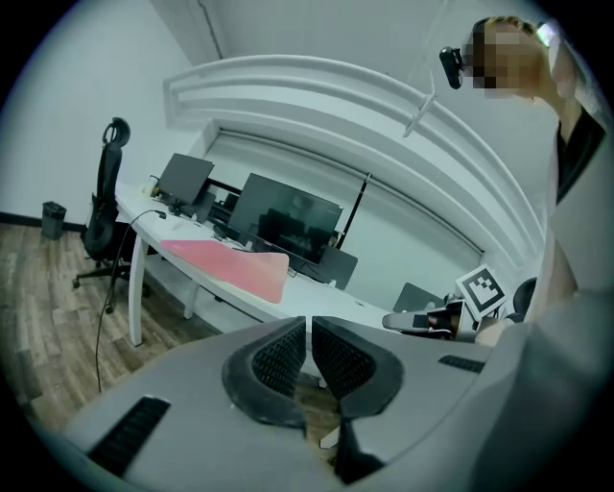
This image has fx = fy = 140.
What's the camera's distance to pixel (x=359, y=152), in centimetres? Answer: 104.4 centimeters
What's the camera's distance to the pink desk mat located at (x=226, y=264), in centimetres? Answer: 49.6 centimeters
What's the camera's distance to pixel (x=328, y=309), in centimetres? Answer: 52.0 centimeters
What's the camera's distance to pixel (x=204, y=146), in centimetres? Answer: 125.3 centimeters
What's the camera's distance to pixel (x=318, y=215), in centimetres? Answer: 78.5 centimeters
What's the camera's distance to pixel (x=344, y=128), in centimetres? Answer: 102.1 centimeters
